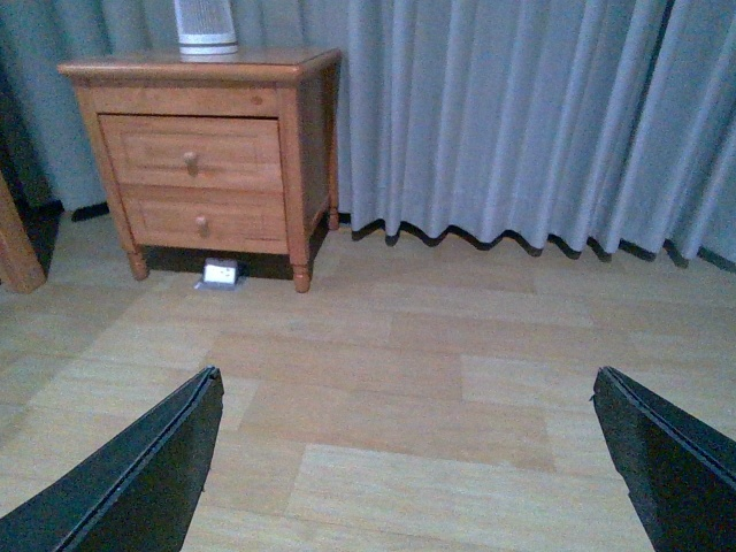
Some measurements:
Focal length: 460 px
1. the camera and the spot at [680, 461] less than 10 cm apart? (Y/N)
Y.
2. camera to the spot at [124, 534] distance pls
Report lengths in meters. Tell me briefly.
Along the camera's viewing axis, the spot at [124, 534] is 0.068 m out.
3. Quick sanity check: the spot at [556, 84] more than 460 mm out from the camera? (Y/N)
Y.
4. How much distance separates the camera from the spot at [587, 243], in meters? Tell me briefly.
The spot at [587, 243] has a depth from the camera of 1.340 m.
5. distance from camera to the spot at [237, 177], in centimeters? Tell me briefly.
The spot at [237, 177] has a depth from the camera of 91.0 cm.
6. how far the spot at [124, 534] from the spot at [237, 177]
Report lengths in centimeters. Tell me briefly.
The spot at [124, 534] and the spot at [237, 177] are 90.5 cm apart.
